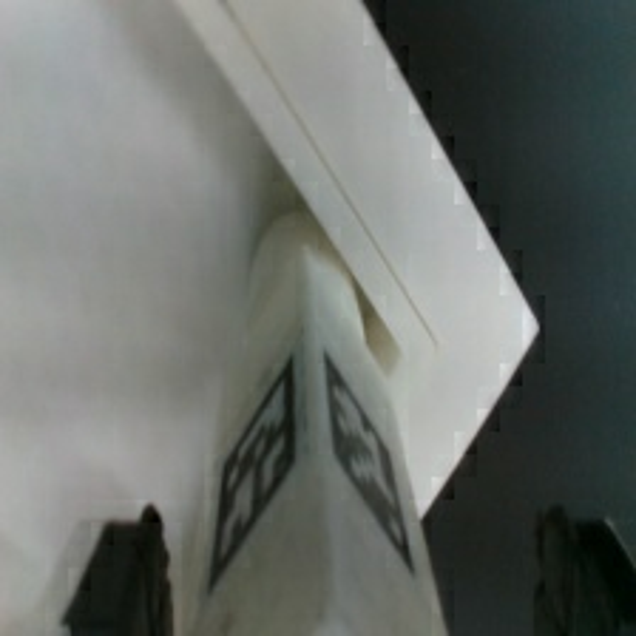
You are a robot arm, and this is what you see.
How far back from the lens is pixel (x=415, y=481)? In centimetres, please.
13.0
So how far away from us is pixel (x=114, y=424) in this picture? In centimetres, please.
14.8
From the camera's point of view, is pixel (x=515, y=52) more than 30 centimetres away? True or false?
false
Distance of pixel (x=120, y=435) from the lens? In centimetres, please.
15.0
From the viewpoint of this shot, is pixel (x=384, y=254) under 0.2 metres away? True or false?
true
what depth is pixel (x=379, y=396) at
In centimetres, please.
10.3
